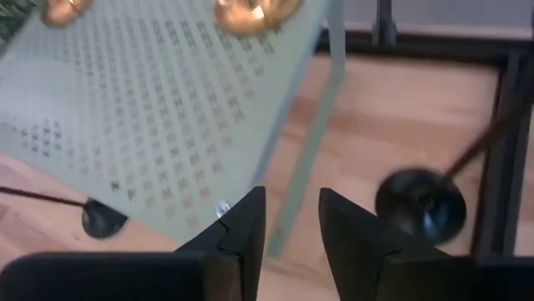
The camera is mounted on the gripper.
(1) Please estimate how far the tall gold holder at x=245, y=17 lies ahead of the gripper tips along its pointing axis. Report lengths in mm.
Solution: Approx. 96 mm.
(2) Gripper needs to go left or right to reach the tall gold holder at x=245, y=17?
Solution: Left.
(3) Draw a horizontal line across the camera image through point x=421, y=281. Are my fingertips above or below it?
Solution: Above.
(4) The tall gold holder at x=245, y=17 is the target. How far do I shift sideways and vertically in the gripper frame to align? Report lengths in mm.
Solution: 24 mm to the left, then 75 mm up.
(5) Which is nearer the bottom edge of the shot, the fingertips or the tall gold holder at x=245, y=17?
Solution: The fingertips.
